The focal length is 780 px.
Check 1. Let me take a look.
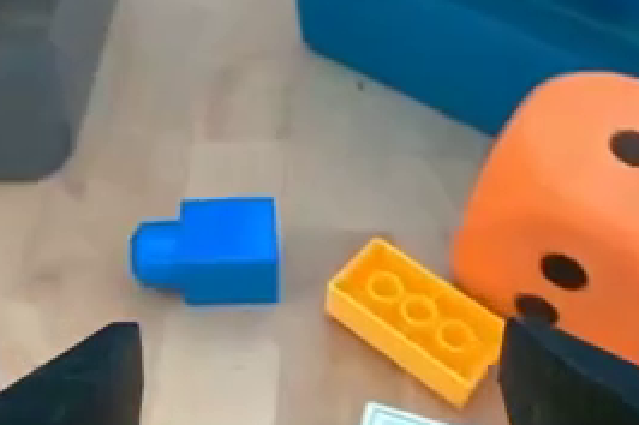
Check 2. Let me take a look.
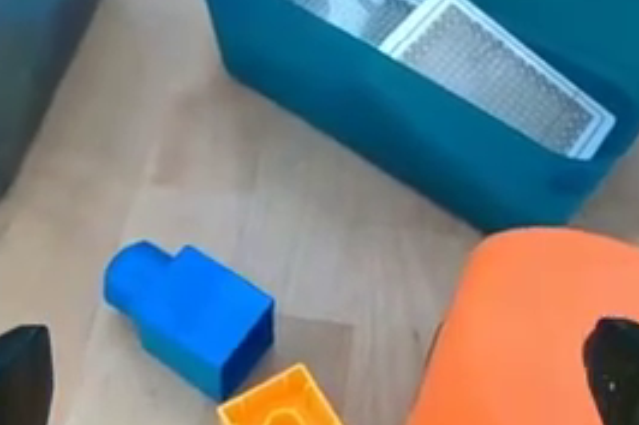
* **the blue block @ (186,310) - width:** 3.9 cm
